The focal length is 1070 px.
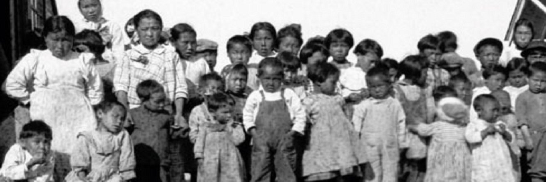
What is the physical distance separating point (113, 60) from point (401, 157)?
299 centimetres

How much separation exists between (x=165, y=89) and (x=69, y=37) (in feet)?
3.51

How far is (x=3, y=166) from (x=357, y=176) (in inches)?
128

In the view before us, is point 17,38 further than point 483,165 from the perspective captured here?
Yes

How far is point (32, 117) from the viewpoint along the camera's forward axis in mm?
8993

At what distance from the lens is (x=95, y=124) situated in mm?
9028

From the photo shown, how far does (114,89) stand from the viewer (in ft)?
32.3

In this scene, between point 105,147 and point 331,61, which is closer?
point 105,147

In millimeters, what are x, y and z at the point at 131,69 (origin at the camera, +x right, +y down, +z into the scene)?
(-1285, -192, 9744)

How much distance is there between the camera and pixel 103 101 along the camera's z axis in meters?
9.31

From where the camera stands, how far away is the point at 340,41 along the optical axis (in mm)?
10635

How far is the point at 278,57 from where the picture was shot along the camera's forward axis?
1019 cm

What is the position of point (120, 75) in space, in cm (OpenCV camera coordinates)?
(-139, -14, 975)

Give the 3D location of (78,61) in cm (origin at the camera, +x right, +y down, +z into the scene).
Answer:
(-165, -25, 913)

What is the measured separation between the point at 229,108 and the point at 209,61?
190 cm

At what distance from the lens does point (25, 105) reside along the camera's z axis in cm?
920

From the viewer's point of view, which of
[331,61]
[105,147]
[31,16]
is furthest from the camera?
[31,16]

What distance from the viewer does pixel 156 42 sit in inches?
389

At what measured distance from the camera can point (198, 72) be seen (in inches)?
417

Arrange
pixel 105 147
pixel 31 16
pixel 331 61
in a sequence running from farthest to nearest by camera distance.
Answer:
pixel 31 16 > pixel 331 61 > pixel 105 147

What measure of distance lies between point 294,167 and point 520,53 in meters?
3.65

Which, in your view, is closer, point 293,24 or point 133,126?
point 133,126

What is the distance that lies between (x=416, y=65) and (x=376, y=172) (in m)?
1.35
